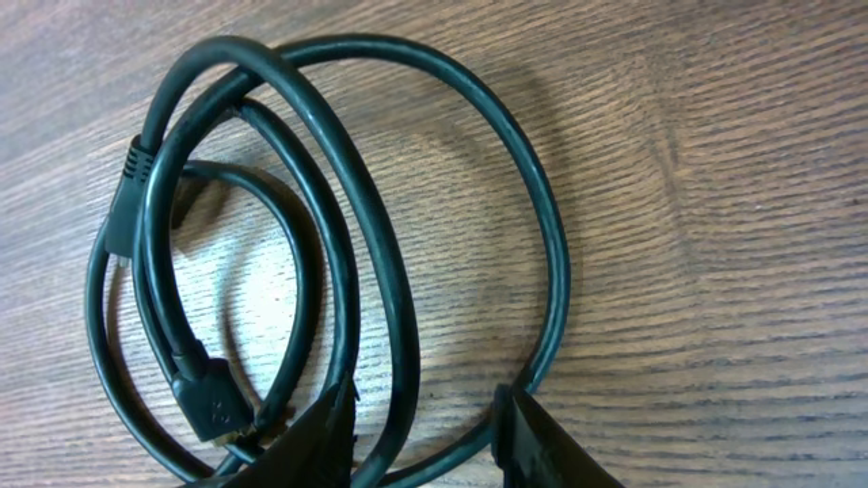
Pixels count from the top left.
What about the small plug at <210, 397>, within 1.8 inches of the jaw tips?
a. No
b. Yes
a.
